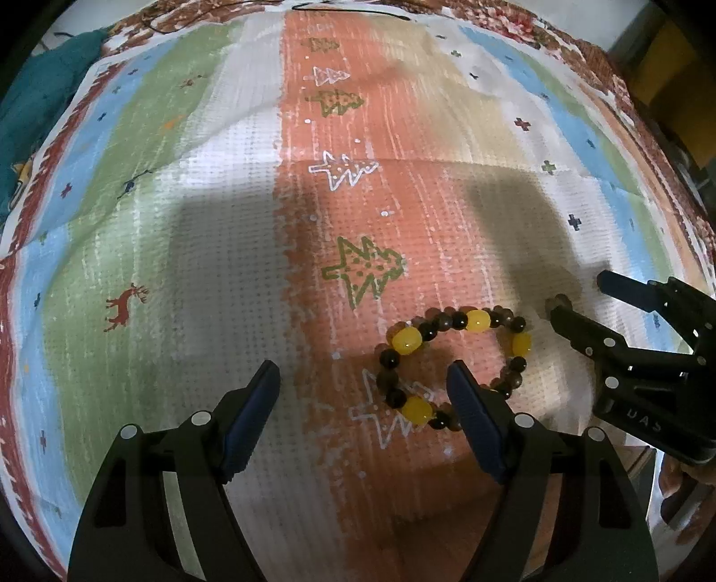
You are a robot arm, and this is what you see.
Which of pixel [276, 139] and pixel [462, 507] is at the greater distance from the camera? pixel [276, 139]
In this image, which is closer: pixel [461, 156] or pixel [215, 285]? pixel [215, 285]
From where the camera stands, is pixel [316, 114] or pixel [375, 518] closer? pixel [375, 518]
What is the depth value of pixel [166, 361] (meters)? 0.109
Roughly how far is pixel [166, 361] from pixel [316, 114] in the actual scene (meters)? 0.179
